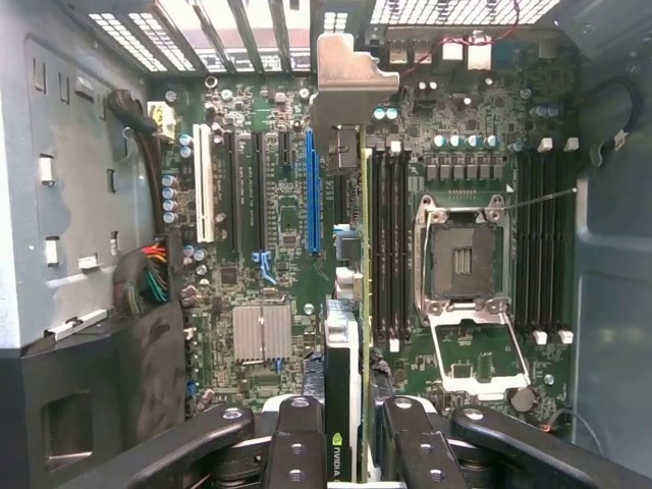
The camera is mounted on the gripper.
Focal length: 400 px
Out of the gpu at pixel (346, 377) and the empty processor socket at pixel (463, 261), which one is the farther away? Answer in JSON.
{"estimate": "empty processor socket"}
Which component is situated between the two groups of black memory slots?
The processor socket
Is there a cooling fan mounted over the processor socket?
No, there is no cooling fan mounted over the processor socket.
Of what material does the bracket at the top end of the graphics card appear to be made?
Metal
